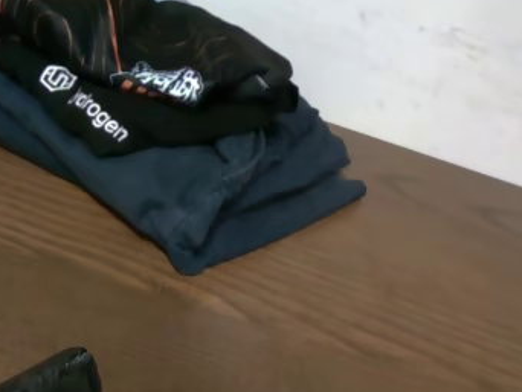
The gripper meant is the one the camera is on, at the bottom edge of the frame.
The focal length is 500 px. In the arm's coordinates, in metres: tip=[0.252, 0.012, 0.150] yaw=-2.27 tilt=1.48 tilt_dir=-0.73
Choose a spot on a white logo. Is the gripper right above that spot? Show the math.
White logo: at (176, 84)
Spot straight below the gripper: below the picture
Offset right in the picture: about -0.092 m
Offset up in the picture: about 0.265 m
Picture right, in the arm's axes = (cos(yaw), sin(yaw)) = (cos(-2.27), sin(-2.27)) = (-0.644, -0.765)
Picture up, in the arm's axes = (-sin(yaw), cos(yaw)) = (0.765, -0.644)
Move = offset right * picture right + offset up * picture up = -0.092 * (-0.644, -0.765) + 0.265 * (0.765, -0.644) = (0.262, -0.100) m
Target = tip + move = (0.252, 0.012) + (0.262, -0.100) = (0.514, -0.088) m
Distance to move = sqrt(0.262^2 + (-0.100)^2) = 0.280 m
Lined up (within 0.02 m)? 0.280 >= 0.02, so no
